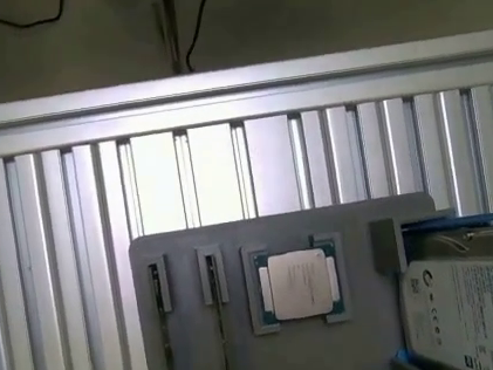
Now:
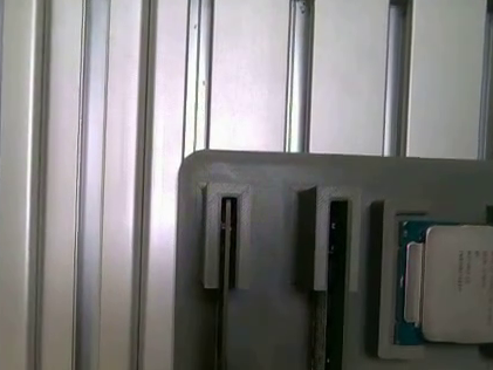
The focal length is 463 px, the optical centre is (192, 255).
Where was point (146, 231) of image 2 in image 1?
[118, 288]
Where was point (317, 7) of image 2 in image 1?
[191, 141]
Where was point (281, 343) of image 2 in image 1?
[203, 336]
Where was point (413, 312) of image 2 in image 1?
[269, 305]
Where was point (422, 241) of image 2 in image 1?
[266, 266]
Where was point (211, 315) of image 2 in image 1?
[161, 327]
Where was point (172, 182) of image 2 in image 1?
[127, 257]
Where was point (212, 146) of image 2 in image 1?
[145, 232]
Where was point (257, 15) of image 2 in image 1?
[157, 153]
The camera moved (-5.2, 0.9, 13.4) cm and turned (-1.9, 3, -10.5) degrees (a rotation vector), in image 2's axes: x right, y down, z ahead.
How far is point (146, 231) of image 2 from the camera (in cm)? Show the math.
In image 1: (118, 288)
Lens distortion: small
Corrected for the turn = (118, 288) rotated by (1.9, -3, 10.5) degrees = (90, 257)
Disparity in x = 90 - 146 = -56 px
Pixels from centre = 90 - 192 = -102 px
Depth = (focal length · move right - pixels from centre · move ahead) / disparity = (463 · (-5.2) - (-102) · 13.4) / (-56) = (-2407.6 - (-1366.8)) / (-56) = -1040.8 / (-56) = 18.6 cm
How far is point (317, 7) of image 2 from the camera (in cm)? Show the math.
In image 1: (191, 141)
Lens distortion: small
Corrected for the turn = (191, 141) rotated by (1.9, -3, 10.5) degrees = (189, 124)
Disparity in x = 189 - 317 = -128 px
Pixels from centre = 189 - 192 = -3 px
Depth = (focal length · move right - pixels from centre · move ahead) / disparity = (463 · (-5.2) - (-3) · 13.4) / (-128) = (-2407.6 - (-40.2)) / (-128) = -2367.4 / (-128) = 18.5 cm
